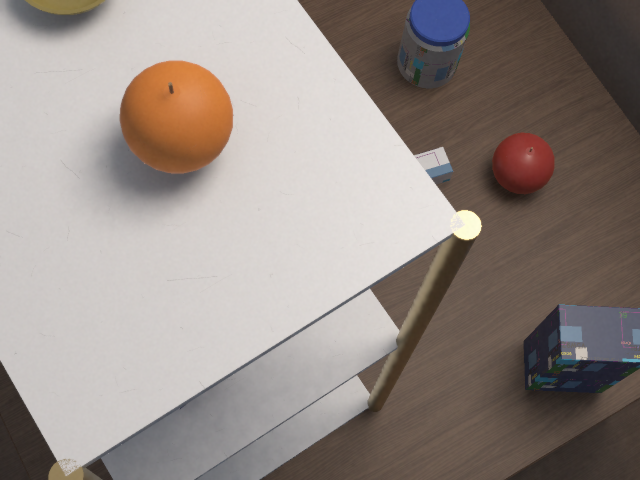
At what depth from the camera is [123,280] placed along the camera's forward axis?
629mm

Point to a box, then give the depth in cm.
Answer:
(582, 349), 110.5 cm

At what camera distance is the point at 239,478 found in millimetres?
1197

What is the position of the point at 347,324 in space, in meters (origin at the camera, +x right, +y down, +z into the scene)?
(0.026, 0.081, 0.948)

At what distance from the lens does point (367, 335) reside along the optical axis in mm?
945

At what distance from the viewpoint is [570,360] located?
110.3cm

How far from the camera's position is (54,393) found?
1.977 feet

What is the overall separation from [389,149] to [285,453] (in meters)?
0.64

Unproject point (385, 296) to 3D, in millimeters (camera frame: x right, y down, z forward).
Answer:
(86, 74, 1294)

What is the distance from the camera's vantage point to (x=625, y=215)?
4.426 ft

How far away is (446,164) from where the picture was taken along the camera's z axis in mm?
1329

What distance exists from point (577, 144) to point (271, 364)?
658 millimetres

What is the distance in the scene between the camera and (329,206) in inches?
25.70

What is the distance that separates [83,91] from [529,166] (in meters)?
0.75

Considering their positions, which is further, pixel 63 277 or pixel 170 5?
pixel 170 5

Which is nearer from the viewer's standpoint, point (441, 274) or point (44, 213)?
point (44, 213)

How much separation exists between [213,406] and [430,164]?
1.789ft

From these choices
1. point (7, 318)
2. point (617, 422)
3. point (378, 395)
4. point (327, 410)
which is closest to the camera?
point (7, 318)
